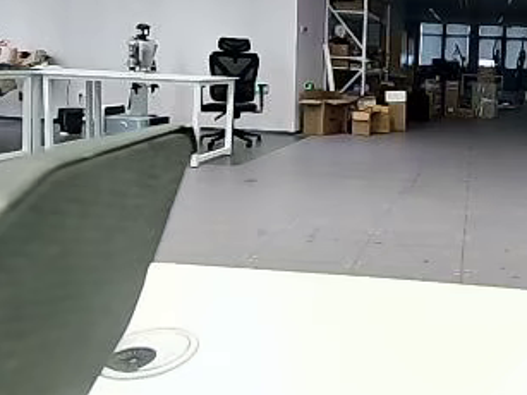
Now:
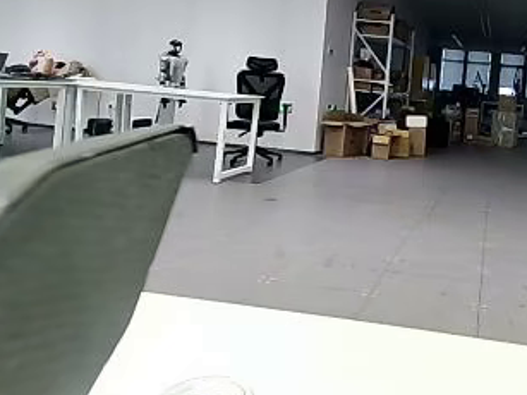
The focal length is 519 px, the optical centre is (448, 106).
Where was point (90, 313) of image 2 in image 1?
on the gripper
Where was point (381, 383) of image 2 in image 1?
[333, 326]
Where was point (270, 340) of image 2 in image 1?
[223, 294]
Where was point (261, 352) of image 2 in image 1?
[213, 305]
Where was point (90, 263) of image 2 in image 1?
on the gripper
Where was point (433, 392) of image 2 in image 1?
[384, 331]
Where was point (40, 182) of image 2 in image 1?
on the gripper
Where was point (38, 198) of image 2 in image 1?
on the gripper
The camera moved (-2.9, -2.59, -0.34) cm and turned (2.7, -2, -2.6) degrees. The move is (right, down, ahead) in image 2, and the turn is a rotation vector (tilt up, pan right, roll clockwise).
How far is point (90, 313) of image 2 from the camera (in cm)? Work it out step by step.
In image 1: it moves with the camera, so can't triangulate
Estimated depth ≈ 7.2 cm
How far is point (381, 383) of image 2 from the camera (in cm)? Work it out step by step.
In image 1: (333, 326)
Lens distortion: small
Corrected for the turn = (333, 326) rotated by (-2.7, 2, 2.6) degrees = (339, 348)
Disparity in x = 339 − 381 = -42 px
Pixels from centre = 339 − 448 = -109 px
Depth = (focal length × move right − pixels from centre × move ahead) ÷ disparity = (519 × (-2.9) − (-109) × (-0.34)) ÷ (-42) = (-1505.1 − 37.06) ÷ (-42) = -1542.16 ÷ (-42) = 36.7 cm
